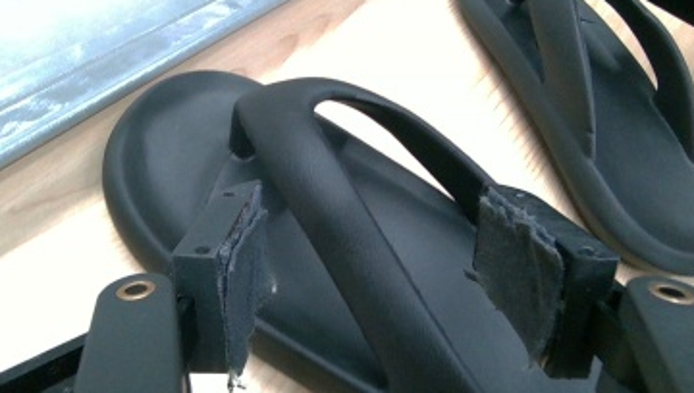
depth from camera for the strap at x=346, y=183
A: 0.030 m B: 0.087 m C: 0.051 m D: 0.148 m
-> D
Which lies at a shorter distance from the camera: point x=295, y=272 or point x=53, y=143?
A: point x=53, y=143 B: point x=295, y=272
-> B
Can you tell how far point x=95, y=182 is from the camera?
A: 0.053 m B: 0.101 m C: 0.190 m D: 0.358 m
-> C
